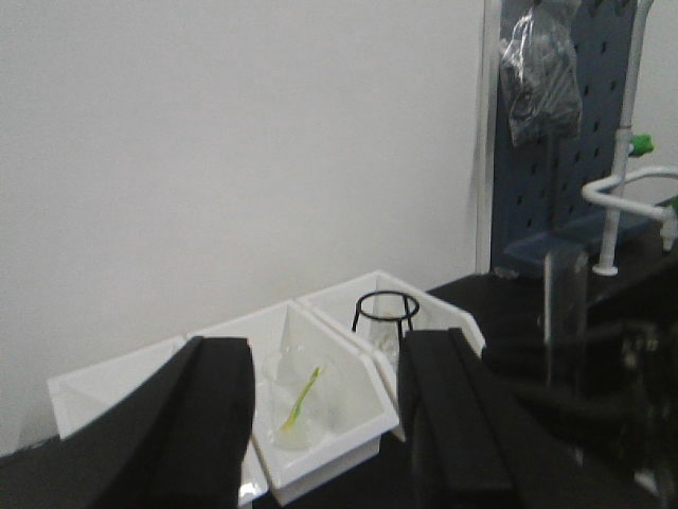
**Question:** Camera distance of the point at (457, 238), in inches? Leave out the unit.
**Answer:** 39.9

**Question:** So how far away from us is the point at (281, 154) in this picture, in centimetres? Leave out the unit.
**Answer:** 75.7

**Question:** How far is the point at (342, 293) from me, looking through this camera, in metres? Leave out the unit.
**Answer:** 0.789

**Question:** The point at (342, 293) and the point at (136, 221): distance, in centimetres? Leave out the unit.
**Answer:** 30.9

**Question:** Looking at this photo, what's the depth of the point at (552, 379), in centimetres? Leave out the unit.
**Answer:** 29.9

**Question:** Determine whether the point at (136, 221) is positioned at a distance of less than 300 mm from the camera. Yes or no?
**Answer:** No

